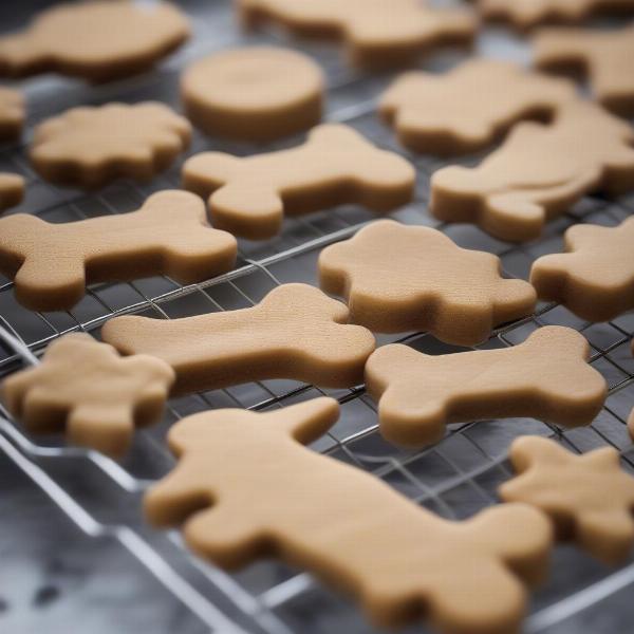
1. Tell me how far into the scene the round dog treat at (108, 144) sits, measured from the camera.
0.571 metres
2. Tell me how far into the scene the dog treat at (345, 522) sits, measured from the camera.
0.430 metres
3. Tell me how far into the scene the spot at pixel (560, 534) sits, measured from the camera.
0.442 metres
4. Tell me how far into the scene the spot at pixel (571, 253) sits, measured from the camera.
0.524 metres
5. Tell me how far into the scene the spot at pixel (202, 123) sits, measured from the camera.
0.606 metres
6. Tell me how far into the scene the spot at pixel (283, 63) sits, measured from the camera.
0.624 metres
